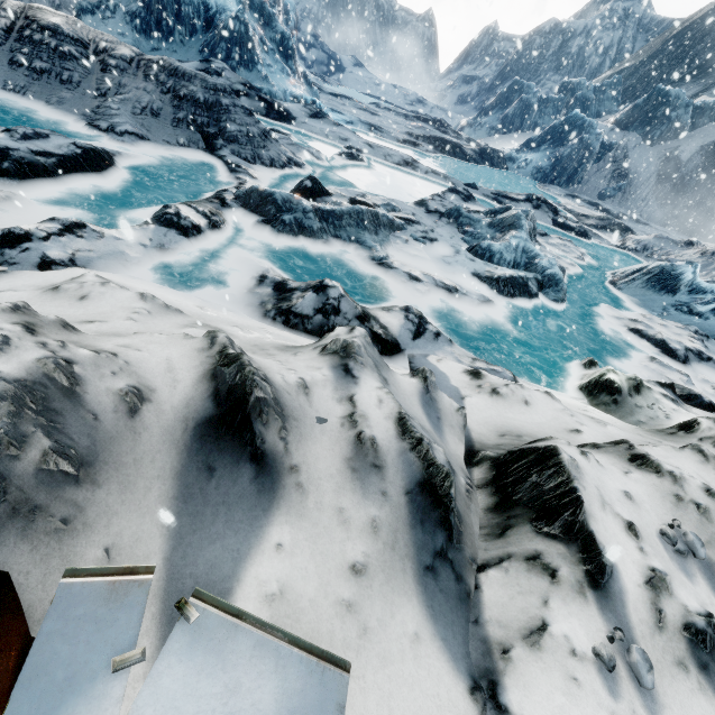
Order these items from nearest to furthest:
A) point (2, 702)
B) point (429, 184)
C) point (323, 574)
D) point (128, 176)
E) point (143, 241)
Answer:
point (2, 702) → point (323, 574) → point (143, 241) → point (128, 176) → point (429, 184)

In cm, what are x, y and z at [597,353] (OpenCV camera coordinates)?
(539, -10, 804)

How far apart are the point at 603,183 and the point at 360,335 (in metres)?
41.1

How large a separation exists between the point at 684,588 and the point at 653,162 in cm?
4485

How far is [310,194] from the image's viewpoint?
8859 millimetres

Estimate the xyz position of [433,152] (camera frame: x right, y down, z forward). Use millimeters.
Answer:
(5424, -14563, 25460)

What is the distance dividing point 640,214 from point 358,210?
3471 cm

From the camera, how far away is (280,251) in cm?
707

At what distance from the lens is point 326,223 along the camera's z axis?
309 inches

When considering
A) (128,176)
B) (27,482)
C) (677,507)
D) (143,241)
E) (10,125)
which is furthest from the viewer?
(10,125)

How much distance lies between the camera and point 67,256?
4455 millimetres

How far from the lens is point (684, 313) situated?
10.8 m

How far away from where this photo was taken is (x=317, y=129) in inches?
669

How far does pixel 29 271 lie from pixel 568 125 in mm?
44254

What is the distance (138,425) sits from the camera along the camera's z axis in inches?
85.8

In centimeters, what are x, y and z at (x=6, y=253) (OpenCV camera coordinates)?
(-404, -120, 415)

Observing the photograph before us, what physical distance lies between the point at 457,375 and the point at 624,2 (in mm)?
117347

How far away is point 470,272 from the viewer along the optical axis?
8739 millimetres

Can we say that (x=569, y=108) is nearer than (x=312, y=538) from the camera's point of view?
No

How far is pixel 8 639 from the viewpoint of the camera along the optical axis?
1.24m

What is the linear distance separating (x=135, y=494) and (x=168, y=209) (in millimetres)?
5410

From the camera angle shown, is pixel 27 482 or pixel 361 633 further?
pixel 361 633

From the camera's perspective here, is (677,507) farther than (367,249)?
No
